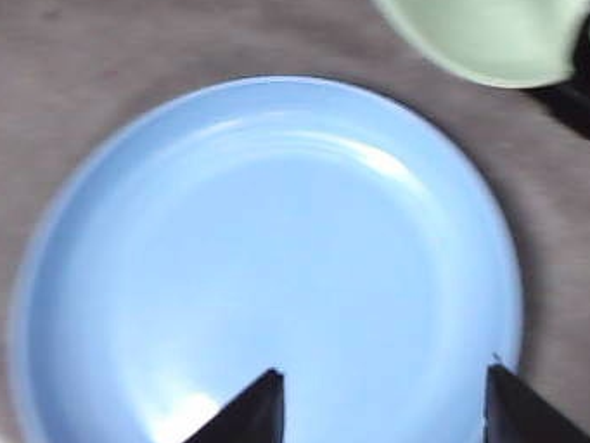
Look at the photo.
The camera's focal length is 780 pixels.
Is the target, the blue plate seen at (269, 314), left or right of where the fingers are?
Left

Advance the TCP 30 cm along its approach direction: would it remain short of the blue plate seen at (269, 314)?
No

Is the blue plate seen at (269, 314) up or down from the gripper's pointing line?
Down

